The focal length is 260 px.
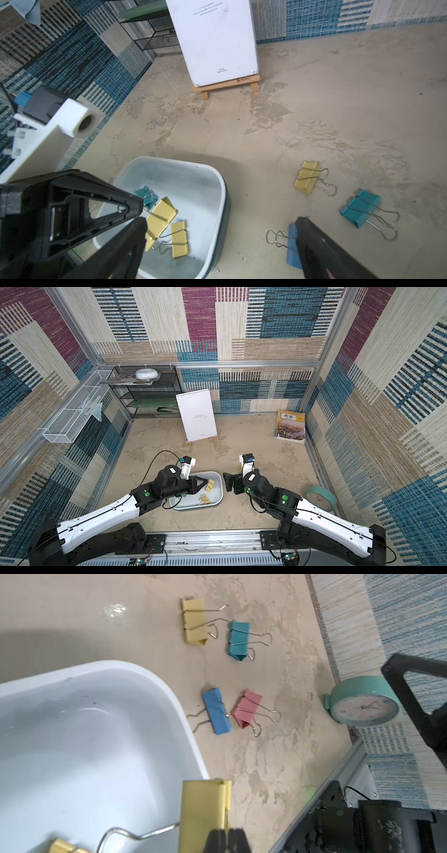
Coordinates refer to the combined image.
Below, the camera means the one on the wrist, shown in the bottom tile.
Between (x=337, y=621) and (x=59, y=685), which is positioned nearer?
(x=59, y=685)

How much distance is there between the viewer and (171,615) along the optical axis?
0.975ft

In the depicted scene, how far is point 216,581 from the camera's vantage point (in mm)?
362

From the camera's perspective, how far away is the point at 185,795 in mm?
117

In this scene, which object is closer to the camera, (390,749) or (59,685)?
(59,685)

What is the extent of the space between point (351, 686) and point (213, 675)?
298mm

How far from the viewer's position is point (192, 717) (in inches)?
11.70

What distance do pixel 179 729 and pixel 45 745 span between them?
0.299 feet

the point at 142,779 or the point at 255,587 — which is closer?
the point at 142,779

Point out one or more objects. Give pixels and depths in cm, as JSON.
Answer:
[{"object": "box", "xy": [150, 677], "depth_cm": 17.5}, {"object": "loose teal clip", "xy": [239, 641], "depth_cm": 36.0}, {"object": "loose yellow clip", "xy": [193, 621], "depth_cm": 30.8}, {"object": "pink clip", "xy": [246, 710], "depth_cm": 35.2}, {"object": "blue clip", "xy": [215, 716], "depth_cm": 31.1}]

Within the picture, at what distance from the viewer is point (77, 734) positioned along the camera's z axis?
19.8 centimetres

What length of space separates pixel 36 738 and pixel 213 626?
0.764ft

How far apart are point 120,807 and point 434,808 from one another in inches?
26.70

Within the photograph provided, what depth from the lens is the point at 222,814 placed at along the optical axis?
11.0 cm

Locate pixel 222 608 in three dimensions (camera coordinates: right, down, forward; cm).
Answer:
(-0.1, -14.1, 36.4)

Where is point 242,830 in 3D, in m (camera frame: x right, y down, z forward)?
(0.006, 0.038, 0.093)

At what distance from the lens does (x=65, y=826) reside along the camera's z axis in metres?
0.187

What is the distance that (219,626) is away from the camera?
0.351 m
